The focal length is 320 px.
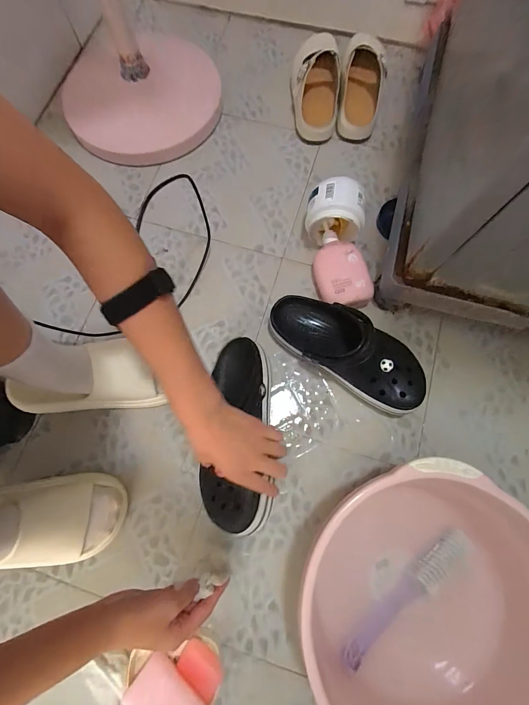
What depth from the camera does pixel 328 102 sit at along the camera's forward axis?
2.315 feet

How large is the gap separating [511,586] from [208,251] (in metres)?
0.708

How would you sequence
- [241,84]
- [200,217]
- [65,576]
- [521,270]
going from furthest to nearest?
[241,84] → [200,217] → [65,576] → [521,270]

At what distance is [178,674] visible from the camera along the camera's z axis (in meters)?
0.408

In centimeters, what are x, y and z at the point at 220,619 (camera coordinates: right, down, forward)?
(-6.2, 37.6, 44.4)

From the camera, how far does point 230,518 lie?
39.5 centimetres

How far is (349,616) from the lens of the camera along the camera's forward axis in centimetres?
42.2

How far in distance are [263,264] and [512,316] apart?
40.8 centimetres

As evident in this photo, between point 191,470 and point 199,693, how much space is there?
264 mm

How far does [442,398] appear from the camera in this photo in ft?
1.787

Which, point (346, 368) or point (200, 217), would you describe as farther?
point (200, 217)

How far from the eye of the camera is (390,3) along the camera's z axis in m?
0.818

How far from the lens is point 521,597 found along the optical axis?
44.9 cm

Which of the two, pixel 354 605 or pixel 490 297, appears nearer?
pixel 354 605

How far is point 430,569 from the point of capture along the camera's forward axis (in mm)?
436

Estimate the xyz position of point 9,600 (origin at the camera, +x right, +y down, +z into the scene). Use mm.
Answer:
(-375, 363, 453)

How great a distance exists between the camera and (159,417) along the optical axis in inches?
20.27

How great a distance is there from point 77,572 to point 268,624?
286 mm

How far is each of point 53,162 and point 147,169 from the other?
0.524 meters

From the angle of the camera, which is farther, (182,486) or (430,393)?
(430,393)

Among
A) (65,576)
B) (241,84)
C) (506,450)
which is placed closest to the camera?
(65,576)

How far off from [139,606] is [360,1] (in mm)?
1316

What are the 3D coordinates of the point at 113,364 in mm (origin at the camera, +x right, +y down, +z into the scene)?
(-226, 17, 468)
